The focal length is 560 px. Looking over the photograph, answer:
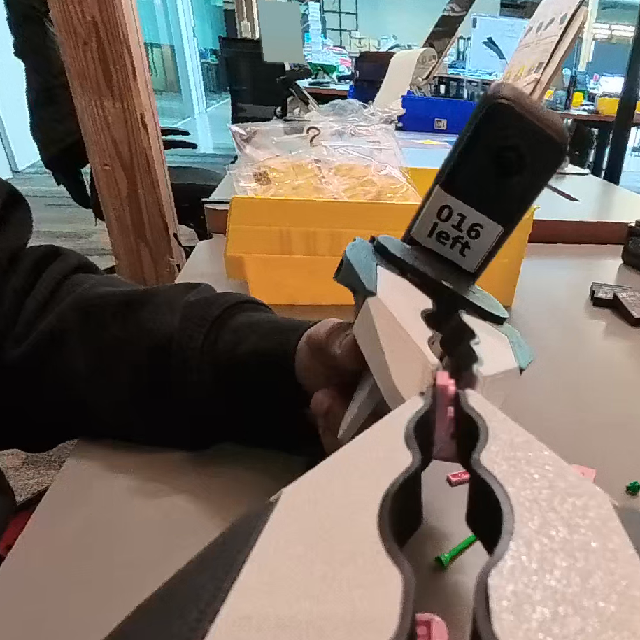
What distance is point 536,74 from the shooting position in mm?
1228

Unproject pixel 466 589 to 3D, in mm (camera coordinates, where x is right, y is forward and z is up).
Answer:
(68, 239, -127)

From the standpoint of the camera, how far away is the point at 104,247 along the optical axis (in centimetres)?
349.5

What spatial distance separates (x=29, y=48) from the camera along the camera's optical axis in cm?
220.6

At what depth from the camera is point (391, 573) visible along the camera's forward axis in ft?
0.24

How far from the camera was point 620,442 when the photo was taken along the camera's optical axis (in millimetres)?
343

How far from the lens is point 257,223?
1.838ft

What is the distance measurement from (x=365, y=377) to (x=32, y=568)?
0.622 feet

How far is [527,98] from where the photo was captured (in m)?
0.26

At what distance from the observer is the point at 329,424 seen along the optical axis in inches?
10.86

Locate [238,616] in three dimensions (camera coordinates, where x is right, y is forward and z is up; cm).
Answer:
(-1.1, 7.2, -3.9)

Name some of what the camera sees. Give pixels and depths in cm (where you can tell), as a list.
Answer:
- yellow bin [302,238]: 56.3 cm
- pink assembly [443,422]
